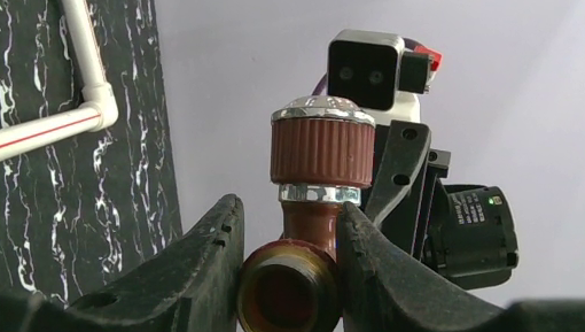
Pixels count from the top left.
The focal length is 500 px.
point column 62, row 209 observed depth: 20.0 in.
more distant of point column 1, row 257 / point column 334, row 190: Point column 1, row 257.
point column 517, row 287 behind point column 91, row 232 (depth): 8.7 in.
closer: point column 416, row 300 or point column 470, row 55: Point column 416, row 300.
measured distance point column 416, row 300 to point column 517, row 287: 31.2 in.
